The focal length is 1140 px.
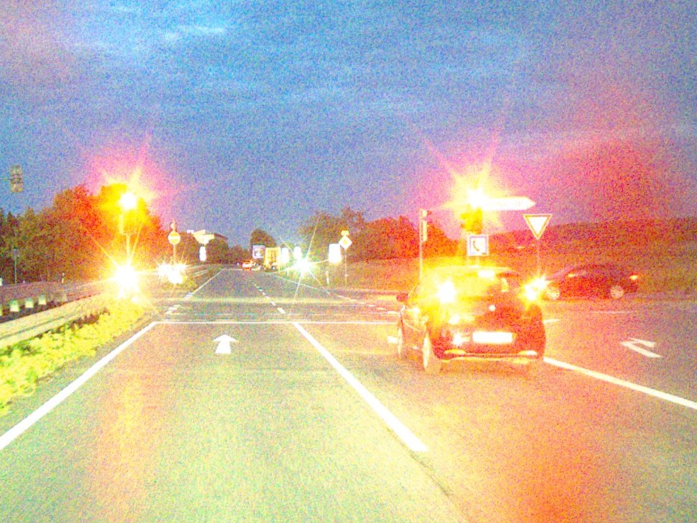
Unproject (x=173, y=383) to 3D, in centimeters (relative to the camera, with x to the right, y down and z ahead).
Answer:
(-223, 148, 1442)

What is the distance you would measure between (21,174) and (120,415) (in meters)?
50.1

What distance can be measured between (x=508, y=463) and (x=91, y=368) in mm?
8526

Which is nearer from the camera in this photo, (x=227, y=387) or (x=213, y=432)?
(x=213, y=432)

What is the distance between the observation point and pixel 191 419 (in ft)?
36.5

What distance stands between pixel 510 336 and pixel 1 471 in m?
8.80

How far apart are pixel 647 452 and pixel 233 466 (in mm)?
3426

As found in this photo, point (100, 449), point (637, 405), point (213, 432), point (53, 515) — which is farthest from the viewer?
point (637, 405)

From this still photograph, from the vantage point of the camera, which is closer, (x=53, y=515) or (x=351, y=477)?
(x=53, y=515)

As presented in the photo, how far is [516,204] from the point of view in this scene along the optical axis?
4336 cm

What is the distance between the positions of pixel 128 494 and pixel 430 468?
7.81 ft

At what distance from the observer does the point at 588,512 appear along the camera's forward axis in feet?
23.8

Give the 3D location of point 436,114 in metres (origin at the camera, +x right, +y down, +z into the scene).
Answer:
(2.68, -4.29, 35.31)

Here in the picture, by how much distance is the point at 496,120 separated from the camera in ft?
115

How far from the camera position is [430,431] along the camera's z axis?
1051 cm

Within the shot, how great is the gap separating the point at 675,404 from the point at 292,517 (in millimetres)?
7275

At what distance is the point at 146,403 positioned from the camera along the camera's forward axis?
40.2ft

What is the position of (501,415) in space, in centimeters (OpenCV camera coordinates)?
(155, 150, 1177)

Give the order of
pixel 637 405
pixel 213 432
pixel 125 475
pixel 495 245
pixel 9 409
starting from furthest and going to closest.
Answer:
pixel 495 245, pixel 637 405, pixel 9 409, pixel 213 432, pixel 125 475

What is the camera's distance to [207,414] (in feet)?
37.8

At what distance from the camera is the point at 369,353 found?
64.2 ft

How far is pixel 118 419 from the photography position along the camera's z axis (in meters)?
11.0

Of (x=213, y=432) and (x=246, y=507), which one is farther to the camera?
(x=213, y=432)
